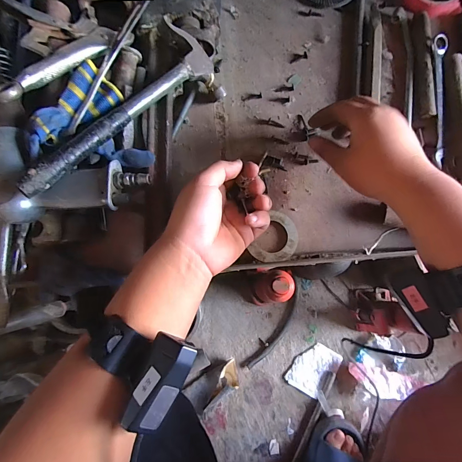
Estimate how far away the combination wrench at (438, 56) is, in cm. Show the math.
Edges: (439, 33), (439, 167)
True span across the line of sight ≈ 19.3 cm
Span in the image = 167 − 33 = 134 px
Focal length ≈ 300 px
Depth = focal length × true span ÷ span in the image = 300 × 19.3 ÷ 134 = 43.2 cm
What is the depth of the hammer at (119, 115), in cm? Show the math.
Edges: (180, 28), (28, 197)
True span across the line of sight ≈ 26.6 cm
Span in the image = √((180 − 28)² + (197 − 28)²) = 227 px
Depth = focal length × true span ÷ span in the image = 300 × 26.6 ÷ 227 = 35.2 cm
